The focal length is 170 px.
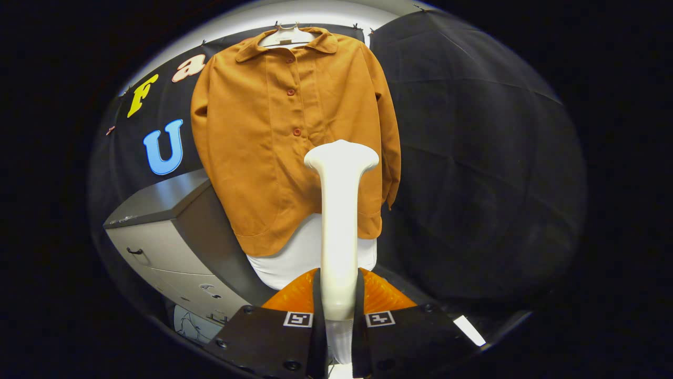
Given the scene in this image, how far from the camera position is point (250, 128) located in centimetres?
27.2

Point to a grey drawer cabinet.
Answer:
[168,237]

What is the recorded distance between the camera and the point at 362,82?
11.32 inches

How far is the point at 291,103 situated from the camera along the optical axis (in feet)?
0.90

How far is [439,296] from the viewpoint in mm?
679

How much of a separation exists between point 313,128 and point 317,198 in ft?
0.53

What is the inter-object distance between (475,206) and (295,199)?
0.62 m

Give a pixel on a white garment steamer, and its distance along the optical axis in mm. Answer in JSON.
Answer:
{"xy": [340, 211], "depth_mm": 134}

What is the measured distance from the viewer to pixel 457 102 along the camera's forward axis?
43.7cm

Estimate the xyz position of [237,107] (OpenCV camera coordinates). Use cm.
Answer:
(-20.0, -19.7, 24.6)

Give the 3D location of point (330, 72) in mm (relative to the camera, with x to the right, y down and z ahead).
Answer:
(-20, -286, 261)

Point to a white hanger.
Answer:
(286, 36)

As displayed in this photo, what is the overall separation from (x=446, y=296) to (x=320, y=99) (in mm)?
1079

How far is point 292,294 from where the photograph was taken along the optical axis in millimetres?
91

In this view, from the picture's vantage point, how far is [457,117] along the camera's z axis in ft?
1.54

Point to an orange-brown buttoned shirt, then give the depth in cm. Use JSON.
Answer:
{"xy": [286, 137], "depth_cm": 29.9}

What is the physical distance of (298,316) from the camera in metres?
0.06

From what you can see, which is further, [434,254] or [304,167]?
[434,254]

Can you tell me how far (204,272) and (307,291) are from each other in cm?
31.7

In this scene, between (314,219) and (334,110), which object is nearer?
(334,110)

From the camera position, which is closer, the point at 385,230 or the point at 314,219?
the point at 314,219
